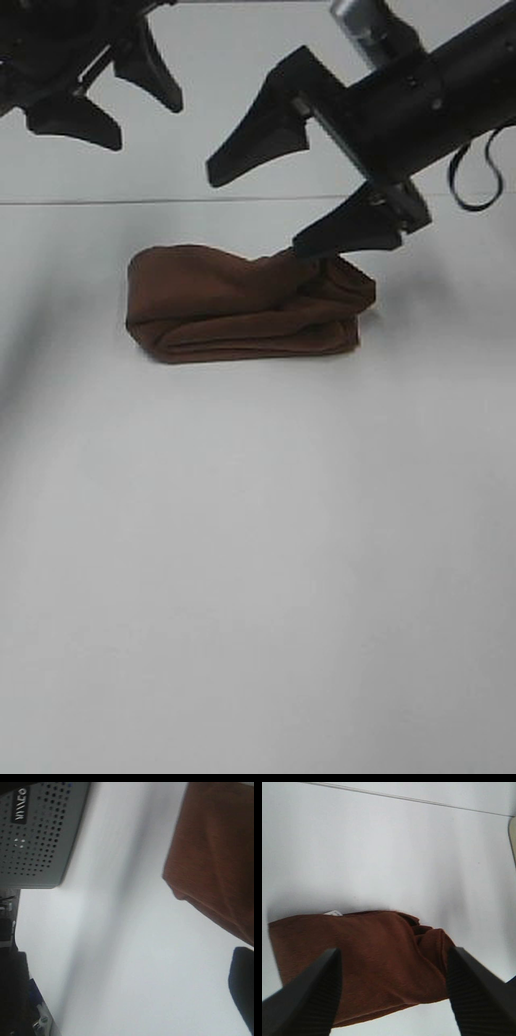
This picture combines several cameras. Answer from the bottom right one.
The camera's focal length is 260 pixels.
(1) left or right to line up w/ the towel @ (368, 956)?
Solution: From the hand's current position, the towel @ (368, 956) is to the left.
(2) Determine if the end effector, advanced 10 cm along its pointing direction, would still be short of the towel @ (368, 956).
Solution: Yes.
